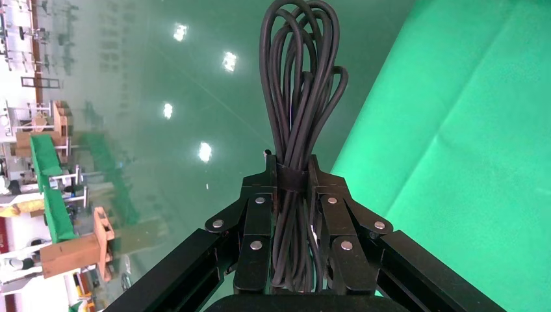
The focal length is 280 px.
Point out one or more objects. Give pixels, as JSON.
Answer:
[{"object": "data cable", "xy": [298, 98]}]

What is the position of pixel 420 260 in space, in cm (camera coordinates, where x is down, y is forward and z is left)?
(3.3, 9.0, -4.6)

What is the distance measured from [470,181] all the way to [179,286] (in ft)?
1.304

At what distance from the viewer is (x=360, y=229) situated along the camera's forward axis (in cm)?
10.9

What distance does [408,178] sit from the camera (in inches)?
16.39

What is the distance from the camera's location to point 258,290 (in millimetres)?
77

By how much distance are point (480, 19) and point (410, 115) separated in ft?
0.440

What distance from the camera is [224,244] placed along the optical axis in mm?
104

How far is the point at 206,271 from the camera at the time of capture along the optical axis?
9.7 cm

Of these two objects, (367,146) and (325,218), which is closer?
(325,218)

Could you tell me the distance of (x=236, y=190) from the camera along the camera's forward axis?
723mm

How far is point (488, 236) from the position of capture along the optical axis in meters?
0.361

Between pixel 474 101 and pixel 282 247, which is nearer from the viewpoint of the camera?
pixel 282 247

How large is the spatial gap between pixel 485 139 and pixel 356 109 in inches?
6.95

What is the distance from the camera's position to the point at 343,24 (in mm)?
441

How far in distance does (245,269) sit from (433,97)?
1.257ft

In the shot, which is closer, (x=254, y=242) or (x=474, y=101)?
(x=254, y=242)

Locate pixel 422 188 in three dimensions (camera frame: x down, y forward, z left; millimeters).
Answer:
(42, 406, -210)
